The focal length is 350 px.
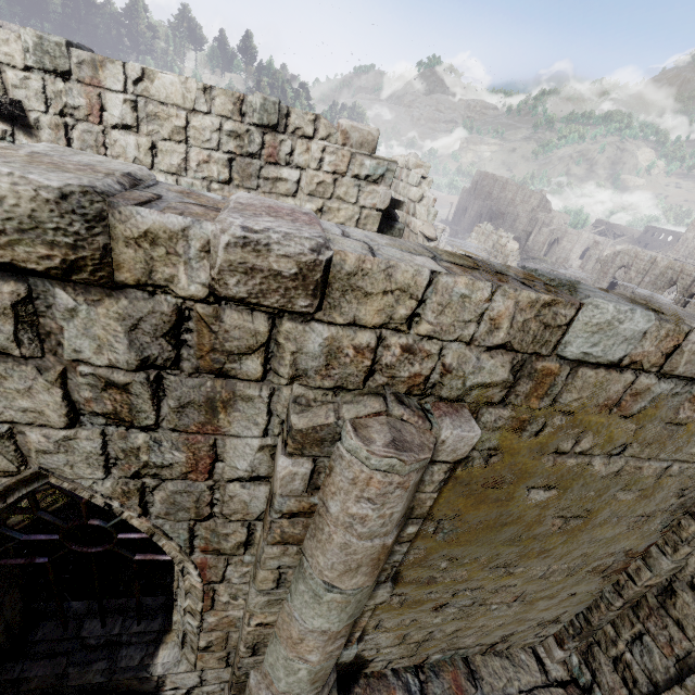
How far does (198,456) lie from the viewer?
2408 mm

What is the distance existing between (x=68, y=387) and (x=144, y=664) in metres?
3.90

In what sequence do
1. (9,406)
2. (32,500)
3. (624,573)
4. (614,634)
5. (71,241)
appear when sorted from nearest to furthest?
1. (71,241)
2. (9,406)
3. (32,500)
4. (624,573)
5. (614,634)

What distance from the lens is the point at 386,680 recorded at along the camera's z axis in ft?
16.9

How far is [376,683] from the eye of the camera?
509cm

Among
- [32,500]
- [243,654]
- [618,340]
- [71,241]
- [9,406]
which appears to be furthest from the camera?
[243,654]

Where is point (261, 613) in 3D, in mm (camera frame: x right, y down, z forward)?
(-782, 2404, 3146)

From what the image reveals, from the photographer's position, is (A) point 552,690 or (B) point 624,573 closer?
(B) point 624,573

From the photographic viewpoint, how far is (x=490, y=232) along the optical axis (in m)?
22.7

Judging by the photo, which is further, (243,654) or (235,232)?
(243,654)

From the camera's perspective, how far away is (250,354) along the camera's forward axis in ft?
6.79

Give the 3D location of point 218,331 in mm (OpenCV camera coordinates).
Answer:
(-725, -89, 1958)

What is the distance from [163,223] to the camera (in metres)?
1.63

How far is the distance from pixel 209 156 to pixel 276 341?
424cm

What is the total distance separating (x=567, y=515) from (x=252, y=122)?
6.30m

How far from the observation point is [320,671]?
3.33 metres

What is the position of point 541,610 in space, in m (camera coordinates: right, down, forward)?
(2.89, 3.93, 5.18)

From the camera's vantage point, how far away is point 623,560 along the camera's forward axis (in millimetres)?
4828

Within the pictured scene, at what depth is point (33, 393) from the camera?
1951mm

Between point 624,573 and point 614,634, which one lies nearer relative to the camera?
point 624,573

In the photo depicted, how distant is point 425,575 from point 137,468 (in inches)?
127

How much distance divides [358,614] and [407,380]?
85.9 inches

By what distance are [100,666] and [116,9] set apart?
384ft
